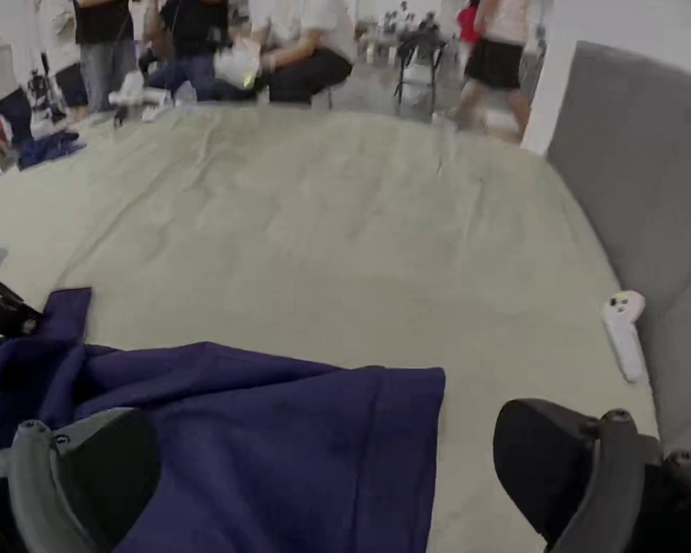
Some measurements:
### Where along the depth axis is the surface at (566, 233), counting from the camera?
464 mm

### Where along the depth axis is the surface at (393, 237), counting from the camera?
417 mm

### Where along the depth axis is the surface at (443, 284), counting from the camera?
362 mm

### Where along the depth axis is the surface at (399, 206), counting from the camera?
471 mm

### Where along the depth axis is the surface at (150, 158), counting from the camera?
569 mm

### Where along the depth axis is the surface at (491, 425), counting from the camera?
246 mm

